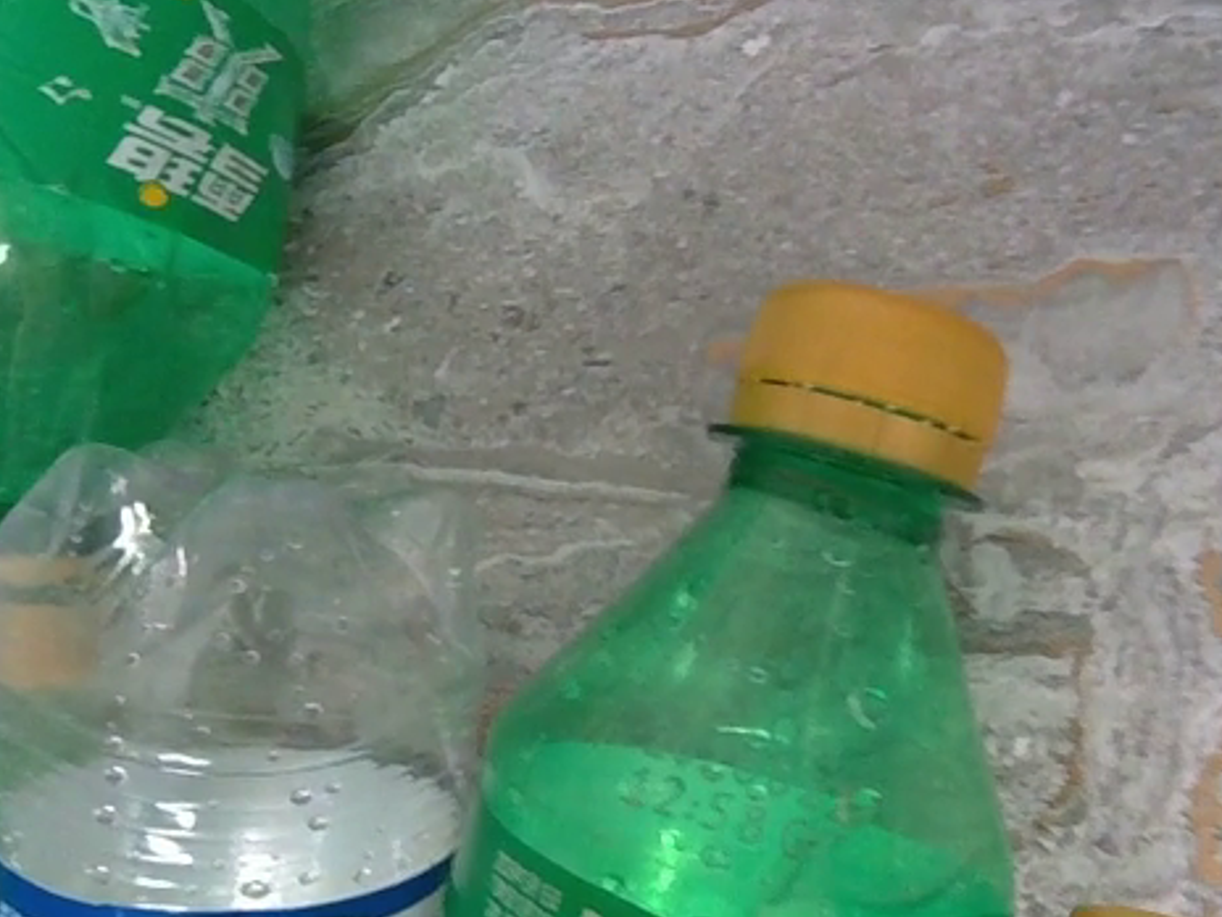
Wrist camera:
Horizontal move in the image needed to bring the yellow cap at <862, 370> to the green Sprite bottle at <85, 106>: left.
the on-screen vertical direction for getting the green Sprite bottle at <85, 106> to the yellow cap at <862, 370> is down
